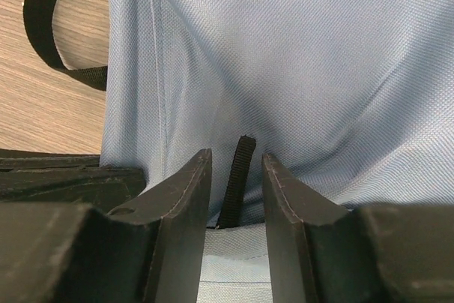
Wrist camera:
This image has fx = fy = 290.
lens-to-bag at pixel column 333, row 55 distance - 13 cm
tool tip to the black strap at pixel column 228, row 220 - 3 cm
the bag at pixel column 333, row 55 offset left or right of the jaws - 4 cm to the right
